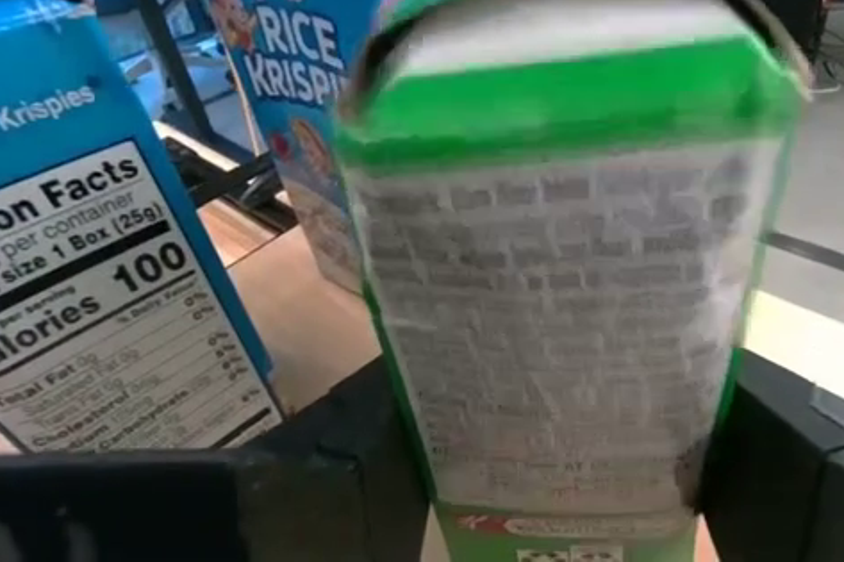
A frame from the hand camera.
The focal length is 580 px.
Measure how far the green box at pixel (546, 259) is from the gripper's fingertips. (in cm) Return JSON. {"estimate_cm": 5.6}
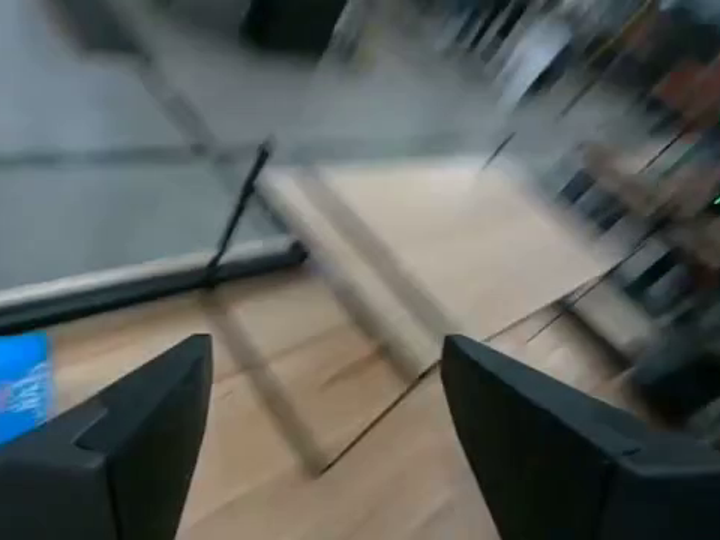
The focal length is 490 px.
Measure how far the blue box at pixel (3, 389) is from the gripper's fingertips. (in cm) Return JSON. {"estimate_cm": 18.8}
